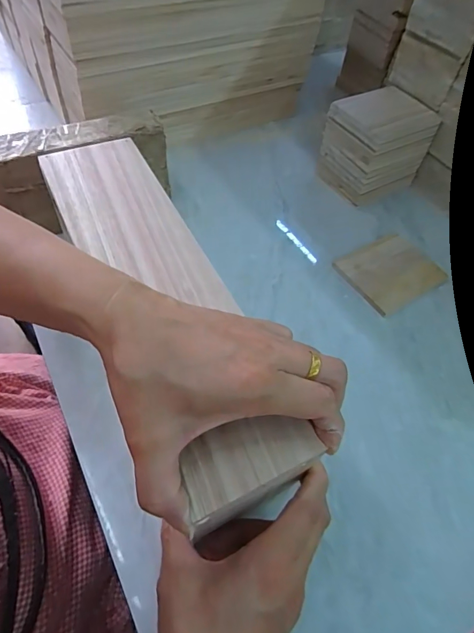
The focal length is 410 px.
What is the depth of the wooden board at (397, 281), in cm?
48.2
